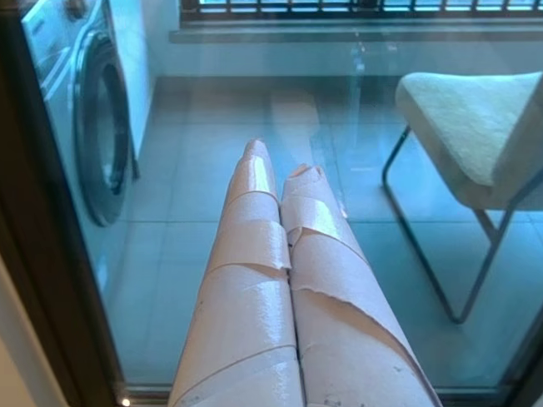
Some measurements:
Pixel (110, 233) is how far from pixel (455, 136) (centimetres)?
60.8 centimetres
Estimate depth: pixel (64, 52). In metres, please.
Somewhere near 0.730 metres.
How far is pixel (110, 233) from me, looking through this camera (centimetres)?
About 98.1 centimetres.
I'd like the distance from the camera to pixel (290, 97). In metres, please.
Depth: 0.797 metres.
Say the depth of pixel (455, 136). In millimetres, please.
That's 827 millimetres.
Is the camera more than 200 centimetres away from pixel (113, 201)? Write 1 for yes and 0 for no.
0
